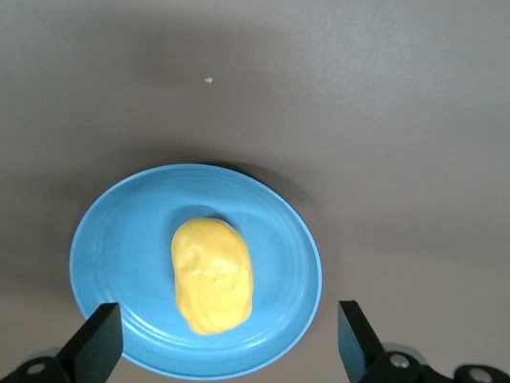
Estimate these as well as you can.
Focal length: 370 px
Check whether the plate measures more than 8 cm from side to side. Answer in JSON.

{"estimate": true}

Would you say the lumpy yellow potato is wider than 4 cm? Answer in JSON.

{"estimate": true}

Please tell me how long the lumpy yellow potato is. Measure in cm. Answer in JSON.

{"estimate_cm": 8.5}

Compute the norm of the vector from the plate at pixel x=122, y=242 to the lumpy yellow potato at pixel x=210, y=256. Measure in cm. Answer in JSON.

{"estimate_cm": 8.9}

